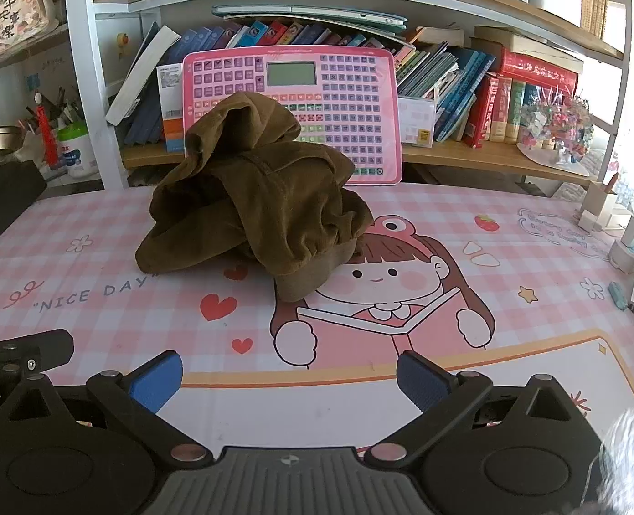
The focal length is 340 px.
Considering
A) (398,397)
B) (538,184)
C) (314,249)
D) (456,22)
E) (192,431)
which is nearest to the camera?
(192,431)

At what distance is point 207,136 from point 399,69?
1.367ft

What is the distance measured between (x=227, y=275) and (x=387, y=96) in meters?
0.354

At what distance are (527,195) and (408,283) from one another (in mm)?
372

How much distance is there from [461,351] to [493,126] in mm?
533

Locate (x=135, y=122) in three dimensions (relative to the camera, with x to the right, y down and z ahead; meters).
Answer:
(-0.312, -0.242, 0.499)

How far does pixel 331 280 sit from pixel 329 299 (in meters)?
0.025

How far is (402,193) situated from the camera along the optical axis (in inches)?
18.89

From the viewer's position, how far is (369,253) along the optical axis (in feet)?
1.192

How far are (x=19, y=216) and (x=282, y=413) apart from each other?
578mm

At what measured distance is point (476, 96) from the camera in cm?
51.1

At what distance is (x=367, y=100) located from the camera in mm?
463

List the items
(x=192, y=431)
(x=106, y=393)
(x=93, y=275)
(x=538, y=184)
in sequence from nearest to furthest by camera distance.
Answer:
1. (x=106, y=393)
2. (x=192, y=431)
3. (x=93, y=275)
4. (x=538, y=184)

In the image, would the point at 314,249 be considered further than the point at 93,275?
No

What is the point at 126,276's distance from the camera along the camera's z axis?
0.320m

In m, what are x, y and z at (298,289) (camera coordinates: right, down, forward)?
(-0.015, 0.026, 0.281)

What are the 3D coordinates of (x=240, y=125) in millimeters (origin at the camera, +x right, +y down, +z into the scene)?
(-59, -106, 251)

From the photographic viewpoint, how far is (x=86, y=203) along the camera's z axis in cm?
45.0

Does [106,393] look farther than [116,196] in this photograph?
No

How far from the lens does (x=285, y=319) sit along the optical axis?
286 mm

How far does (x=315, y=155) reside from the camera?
0.276 m

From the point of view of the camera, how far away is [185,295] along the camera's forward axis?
11.90 inches

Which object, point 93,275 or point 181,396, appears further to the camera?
point 93,275
